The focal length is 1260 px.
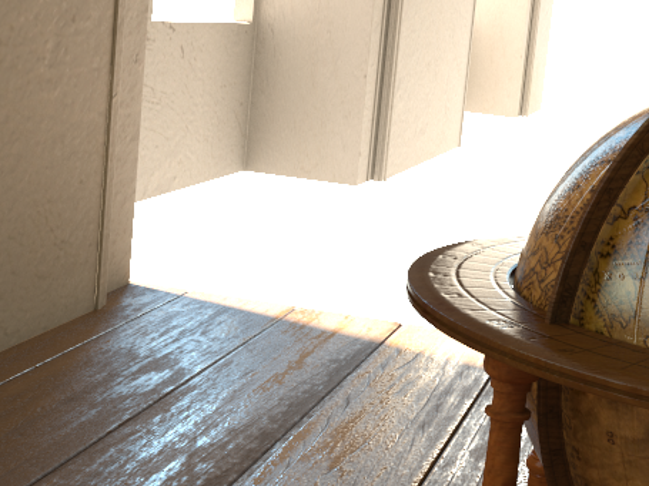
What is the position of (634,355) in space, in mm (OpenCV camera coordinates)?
(432, 158, 1744)

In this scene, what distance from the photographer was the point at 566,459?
6.42 ft

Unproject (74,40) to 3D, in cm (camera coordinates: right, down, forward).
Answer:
(-96, -79, 501)

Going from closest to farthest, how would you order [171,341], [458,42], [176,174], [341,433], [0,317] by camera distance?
[341,433], [0,317], [171,341], [176,174], [458,42]

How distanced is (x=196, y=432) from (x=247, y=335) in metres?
1.19

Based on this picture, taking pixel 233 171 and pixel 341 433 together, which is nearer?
pixel 341 433

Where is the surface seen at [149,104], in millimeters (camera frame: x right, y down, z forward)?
(-1097, -875, 8098)

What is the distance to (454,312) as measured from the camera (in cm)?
191

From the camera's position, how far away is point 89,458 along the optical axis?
12.7ft

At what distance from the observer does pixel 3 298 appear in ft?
15.8

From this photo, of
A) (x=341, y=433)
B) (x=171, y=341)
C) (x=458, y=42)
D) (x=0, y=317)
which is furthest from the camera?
(x=458, y=42)

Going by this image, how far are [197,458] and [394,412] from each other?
2.75 ft

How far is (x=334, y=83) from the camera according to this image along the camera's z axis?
9572 millimetres

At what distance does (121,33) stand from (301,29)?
431 centimetres

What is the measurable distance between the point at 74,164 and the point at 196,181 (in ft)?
12.7

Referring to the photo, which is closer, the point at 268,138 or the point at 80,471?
the point at 80,471

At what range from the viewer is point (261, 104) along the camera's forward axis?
977 centimetres

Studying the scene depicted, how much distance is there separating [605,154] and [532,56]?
1562cm

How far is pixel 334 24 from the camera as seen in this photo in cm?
949

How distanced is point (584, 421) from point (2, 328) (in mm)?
3316

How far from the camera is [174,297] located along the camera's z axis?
230 inches

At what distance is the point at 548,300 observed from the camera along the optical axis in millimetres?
1977

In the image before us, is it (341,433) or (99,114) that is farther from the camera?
(99,114)
